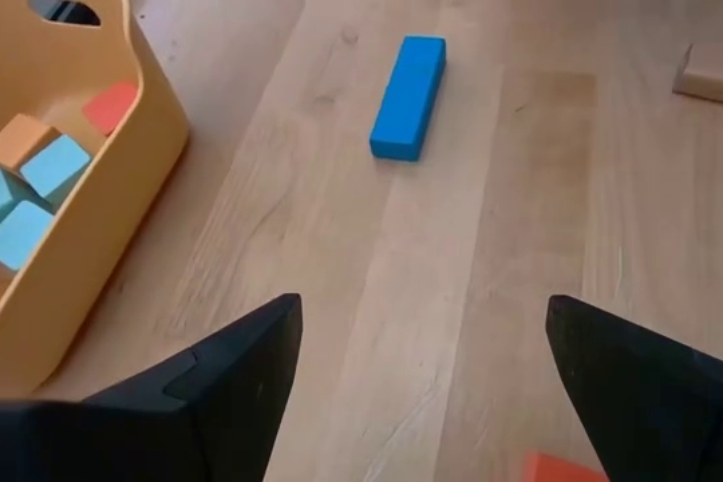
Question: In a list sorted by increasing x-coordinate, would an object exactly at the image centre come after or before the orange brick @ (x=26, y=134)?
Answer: after

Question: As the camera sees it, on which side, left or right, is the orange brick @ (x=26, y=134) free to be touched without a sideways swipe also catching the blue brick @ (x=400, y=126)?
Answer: left

